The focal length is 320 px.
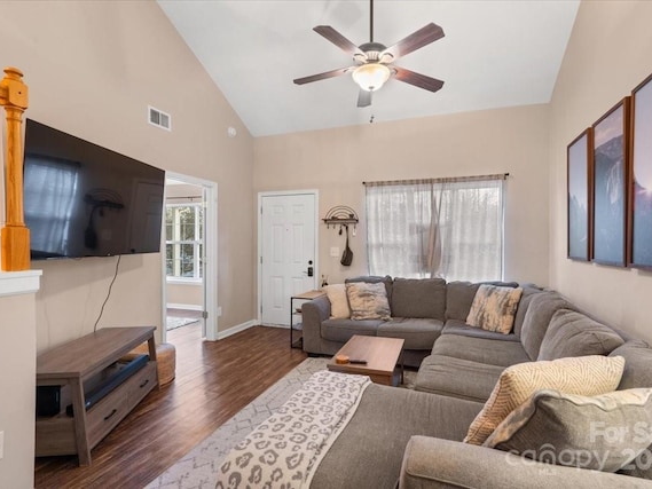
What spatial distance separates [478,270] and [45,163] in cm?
428

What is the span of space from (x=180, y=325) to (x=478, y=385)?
4680mm

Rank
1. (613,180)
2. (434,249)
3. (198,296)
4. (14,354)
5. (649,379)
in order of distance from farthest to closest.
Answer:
(198,296)
(434,249)
(613,180)
(14,354)
(649,379)

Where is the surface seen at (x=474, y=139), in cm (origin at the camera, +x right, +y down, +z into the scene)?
(193, -136, 410)

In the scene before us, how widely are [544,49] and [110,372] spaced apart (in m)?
5.00

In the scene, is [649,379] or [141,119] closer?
[649,379]

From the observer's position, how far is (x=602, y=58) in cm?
228

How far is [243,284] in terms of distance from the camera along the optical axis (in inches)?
199

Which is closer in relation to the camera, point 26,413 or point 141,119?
point 26,413

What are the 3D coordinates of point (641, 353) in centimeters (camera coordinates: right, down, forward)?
(130, 45, 128)

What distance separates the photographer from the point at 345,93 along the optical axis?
13.8ft

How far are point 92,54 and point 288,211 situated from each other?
2832mm

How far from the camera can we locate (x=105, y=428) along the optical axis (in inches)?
88.2

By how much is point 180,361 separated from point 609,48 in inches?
187

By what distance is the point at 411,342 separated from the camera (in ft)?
10.9

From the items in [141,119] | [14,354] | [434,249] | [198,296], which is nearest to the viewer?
[14,354]

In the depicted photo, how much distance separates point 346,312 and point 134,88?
3.23 m

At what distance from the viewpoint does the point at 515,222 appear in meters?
3.92

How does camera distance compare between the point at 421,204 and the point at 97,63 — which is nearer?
the point at 97,63

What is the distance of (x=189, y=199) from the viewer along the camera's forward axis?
646 centimetres

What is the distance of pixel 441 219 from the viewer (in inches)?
165

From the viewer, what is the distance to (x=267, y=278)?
5.17m

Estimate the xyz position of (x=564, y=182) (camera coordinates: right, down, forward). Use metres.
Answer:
(2.43, -0.63, 3.19)
